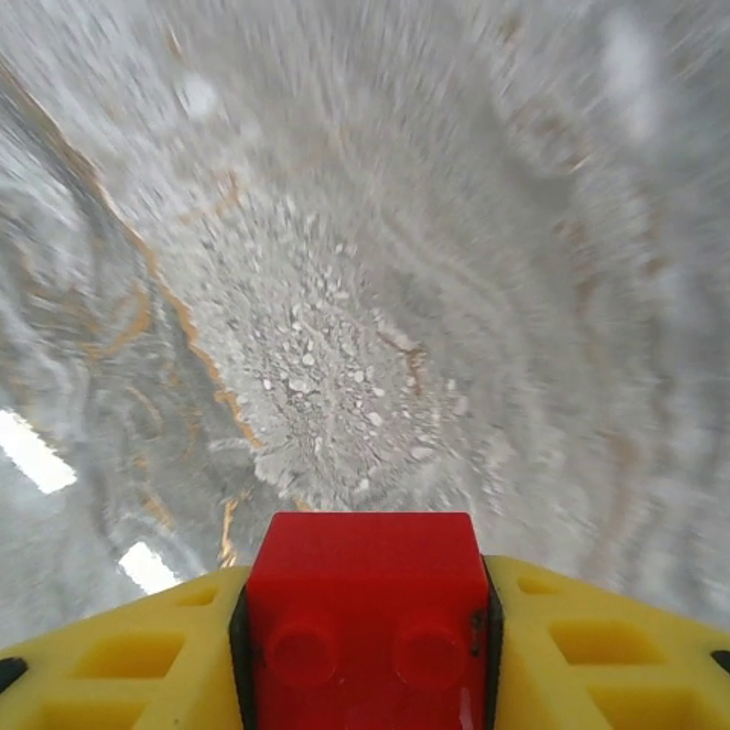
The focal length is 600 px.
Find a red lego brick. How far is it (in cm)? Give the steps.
Location: (368, 601)
Endpoints: (250, 621), (485, 621)
Size in the image = 485 - 250 = 235 px
Actual size: about 3.0 cm
Depth = focal length * actual size / size in the image = 600 * 3.0 / 235 = 7.7 cm
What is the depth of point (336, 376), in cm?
16.5
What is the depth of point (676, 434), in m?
0.162
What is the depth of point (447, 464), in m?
0.166
